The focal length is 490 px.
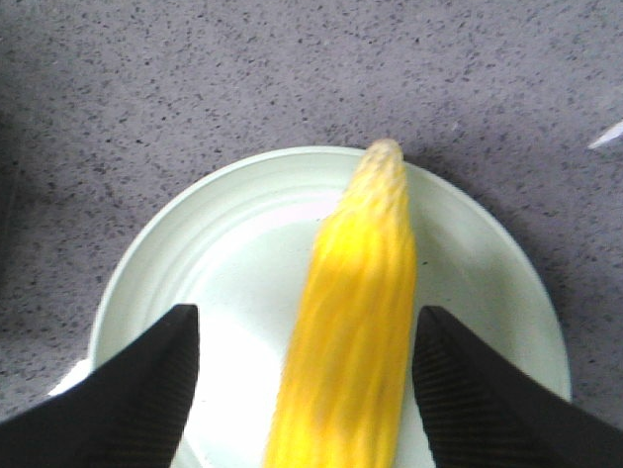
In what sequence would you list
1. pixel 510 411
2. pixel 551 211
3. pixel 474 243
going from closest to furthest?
pixel 510 411, pixel 474 243, pixel 551 211

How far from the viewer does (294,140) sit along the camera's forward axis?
0.806ft

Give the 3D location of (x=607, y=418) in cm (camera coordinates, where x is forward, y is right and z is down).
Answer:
(22.5, 13.3, 8.3)

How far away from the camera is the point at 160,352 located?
91 millimetres

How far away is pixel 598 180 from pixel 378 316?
0.482 ft

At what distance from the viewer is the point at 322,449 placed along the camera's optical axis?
159 mm

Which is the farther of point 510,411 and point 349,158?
point 349,158

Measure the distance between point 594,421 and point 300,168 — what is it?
0.165 meters

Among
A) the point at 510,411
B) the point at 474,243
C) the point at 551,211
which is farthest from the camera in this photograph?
the point at 551,211

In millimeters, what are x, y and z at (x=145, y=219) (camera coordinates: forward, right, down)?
(247, -83, -8)

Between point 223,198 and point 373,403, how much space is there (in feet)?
0.362

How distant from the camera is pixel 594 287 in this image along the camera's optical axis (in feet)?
0.759

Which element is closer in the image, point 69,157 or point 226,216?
point 226,216

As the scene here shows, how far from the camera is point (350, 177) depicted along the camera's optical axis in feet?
0.724

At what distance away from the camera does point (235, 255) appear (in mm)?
232

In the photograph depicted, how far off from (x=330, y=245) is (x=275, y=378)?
85 mm

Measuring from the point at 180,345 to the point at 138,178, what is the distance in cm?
16.9

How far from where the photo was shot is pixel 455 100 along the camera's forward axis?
9.66 inches

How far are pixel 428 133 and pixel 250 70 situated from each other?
9.7 cm

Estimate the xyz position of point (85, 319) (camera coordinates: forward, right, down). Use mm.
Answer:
(244, -111, 42)

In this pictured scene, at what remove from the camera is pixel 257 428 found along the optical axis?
8.92 inches

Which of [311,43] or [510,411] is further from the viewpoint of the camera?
[311,43]

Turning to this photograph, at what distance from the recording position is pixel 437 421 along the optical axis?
104 mm
